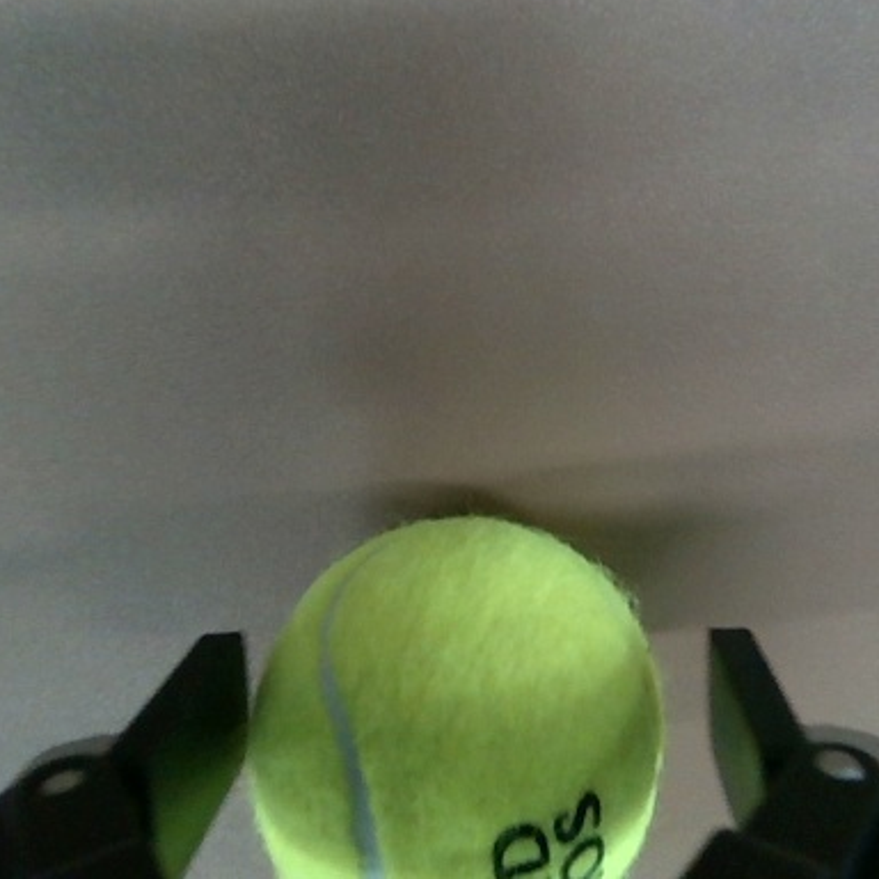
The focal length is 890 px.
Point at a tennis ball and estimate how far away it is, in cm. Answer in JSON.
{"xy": [456, 717], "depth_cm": 11.2}
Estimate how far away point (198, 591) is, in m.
0.175
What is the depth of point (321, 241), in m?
0.147
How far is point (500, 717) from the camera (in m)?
0.112
